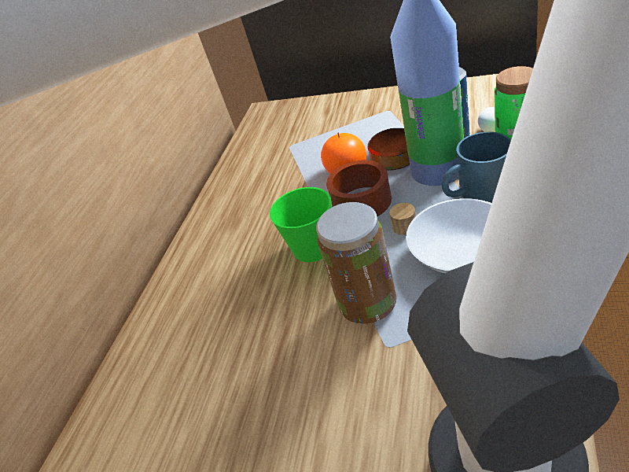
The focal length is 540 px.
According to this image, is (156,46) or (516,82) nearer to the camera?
(156,46)

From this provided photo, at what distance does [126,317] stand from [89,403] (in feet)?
0.744

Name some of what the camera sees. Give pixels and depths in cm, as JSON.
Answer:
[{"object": "cup", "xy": [299, 214], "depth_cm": 81.4}, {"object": "cylinder", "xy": [402, 217], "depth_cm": 76.7}, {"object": "can", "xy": [389, 149], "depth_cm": 89.5}]

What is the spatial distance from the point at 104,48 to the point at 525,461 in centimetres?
37.0

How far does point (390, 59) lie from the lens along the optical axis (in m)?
1.209

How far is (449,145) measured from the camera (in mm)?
803

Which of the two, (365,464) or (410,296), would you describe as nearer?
(365,464)

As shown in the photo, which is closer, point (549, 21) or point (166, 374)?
point (549, 21)

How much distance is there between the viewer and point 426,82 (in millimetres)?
736

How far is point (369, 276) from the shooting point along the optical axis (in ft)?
2.038

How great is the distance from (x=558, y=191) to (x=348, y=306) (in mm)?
407

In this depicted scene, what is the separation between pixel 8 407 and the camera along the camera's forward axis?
0.683m

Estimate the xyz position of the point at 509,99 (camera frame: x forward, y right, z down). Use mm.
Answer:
(754, 274, -191)

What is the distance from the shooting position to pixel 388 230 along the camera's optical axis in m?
0.801

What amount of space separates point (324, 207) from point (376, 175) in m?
0.120

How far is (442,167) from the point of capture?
826 millimetres

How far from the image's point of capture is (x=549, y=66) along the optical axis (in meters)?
0.262

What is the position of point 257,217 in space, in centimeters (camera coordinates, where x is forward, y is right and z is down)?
(90.3, -9.6, -3.1)
